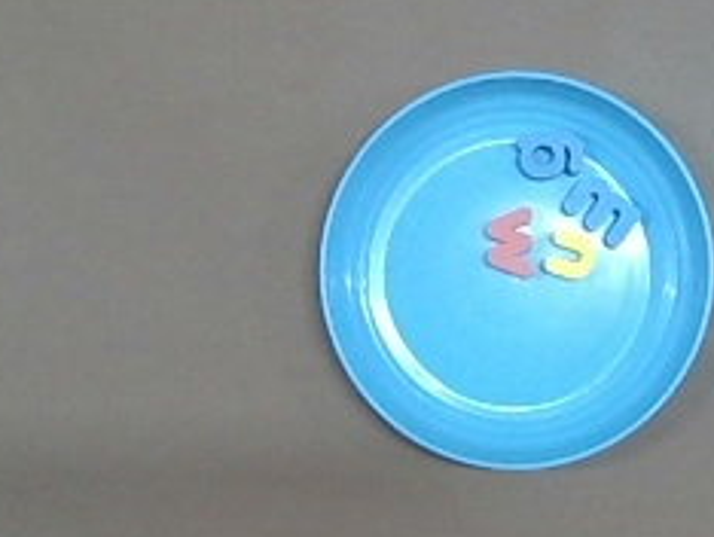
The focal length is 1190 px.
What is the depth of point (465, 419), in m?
0.608
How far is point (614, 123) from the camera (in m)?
0.592
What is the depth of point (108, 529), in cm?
63.0
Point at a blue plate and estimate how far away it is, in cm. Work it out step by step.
Pixel: (514, 239)
Edges: (517, 74), (517, 468)
Span in the image = 468 - 74 = 394 px
True span ≈ 19.7 cm
Depth = focal length × true span / span in the image = 1190 × 19.7 / 394 = 59.5 cm
